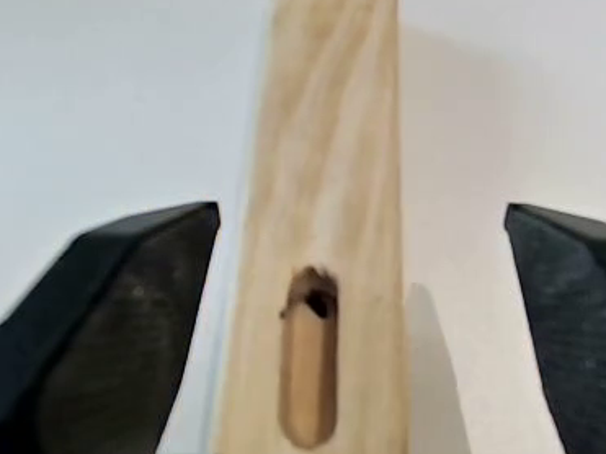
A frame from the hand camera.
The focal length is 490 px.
Find the real distance, not the image one, between the surface at (249, 420) and the surface at (296, 373). [mm] 11
How far away from the viewer does the surface at (296, 373) sit? [mm] 92
Could you estimate how far the surface at (329, 409) is from the camera? [mm] 90
How far into the scene is the surface at (368, 324), counting from the camera? [mm] 93
Compare the depth of the surface at (271, 178) and the surface at (564, 312). Which is farther? surface at (271, 178)
Compute the depth of the surface at (572, 384) in camera coordinates. [mm] 73
